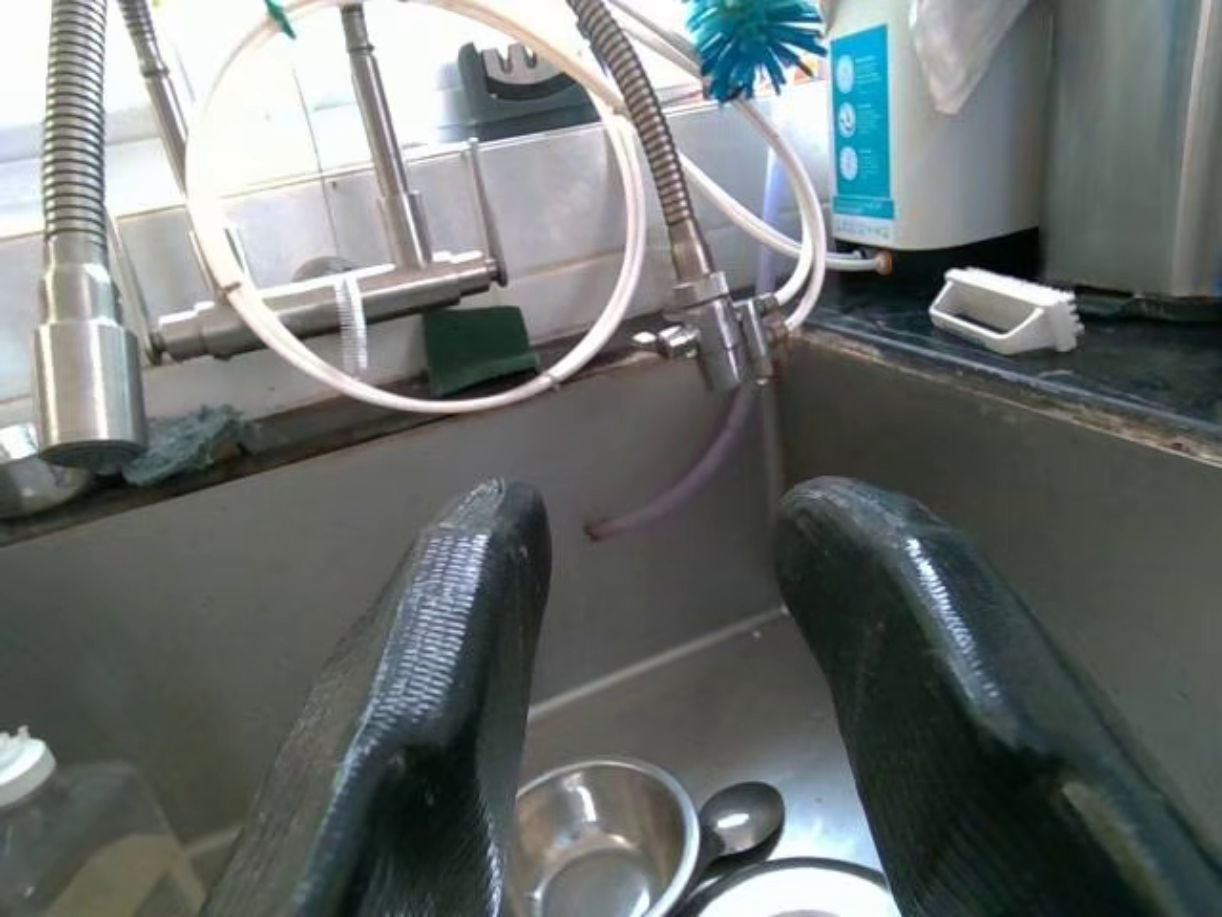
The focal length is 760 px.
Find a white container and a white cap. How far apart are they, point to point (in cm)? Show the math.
White container: pixel (923, 176), depth: about 40.8 cm
White cap: pixel (27, 763), depth: about 30.0 cm
Offset in the image plane: about 48.8 cm
Depth offset = 40.8 - 30.0 = 10.8 cm
Straight-line distance = sqrt(offset in the image plane^2 + depth offset^2) = sqrt(48.8^2 + 10.8^2) = 50.0 cm
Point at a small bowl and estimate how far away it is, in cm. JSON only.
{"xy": [604, 845], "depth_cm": 39.2}
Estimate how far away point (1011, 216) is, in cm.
40.8
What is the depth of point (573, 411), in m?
0.45
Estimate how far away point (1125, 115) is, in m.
0.33
